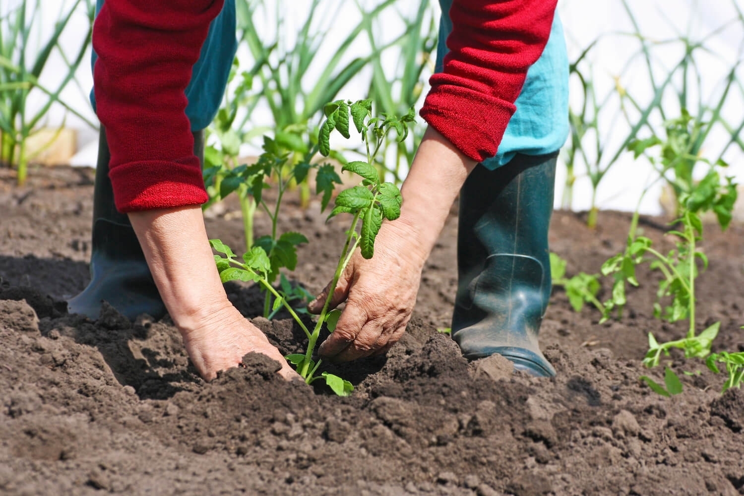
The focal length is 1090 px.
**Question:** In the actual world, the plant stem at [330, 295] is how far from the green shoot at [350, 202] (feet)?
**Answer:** roughly 0.5 ft

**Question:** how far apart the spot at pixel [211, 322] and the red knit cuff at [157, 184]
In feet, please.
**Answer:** About 0.6 ft apart.

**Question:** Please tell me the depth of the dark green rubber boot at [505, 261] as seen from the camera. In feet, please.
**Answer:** The camera is 5.2 ft from the dark green rubber boot at [505, 261].

